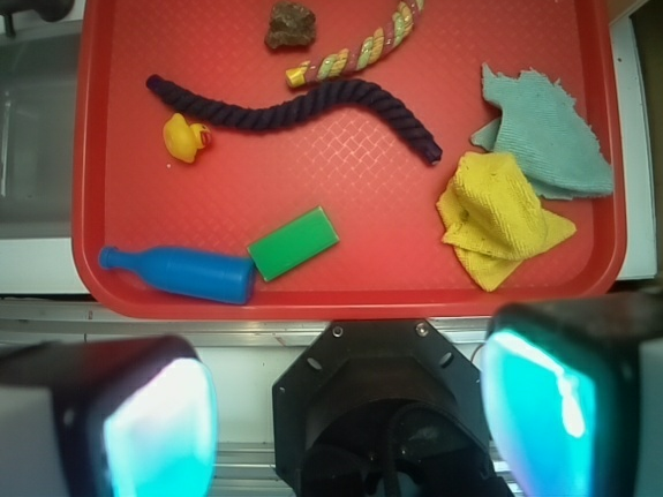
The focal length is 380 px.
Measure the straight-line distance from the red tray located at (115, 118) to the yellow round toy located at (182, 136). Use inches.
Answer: Best guess: 2.6 in.
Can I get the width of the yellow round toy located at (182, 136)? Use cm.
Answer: 3.0 cm wide.
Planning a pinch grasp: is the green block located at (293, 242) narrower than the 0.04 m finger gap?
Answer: Yep.
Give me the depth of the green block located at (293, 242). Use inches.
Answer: The green block located at (293, 242) sits about 10.6 in away.
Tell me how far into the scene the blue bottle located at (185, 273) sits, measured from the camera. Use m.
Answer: Its depth is about 0.252 m.
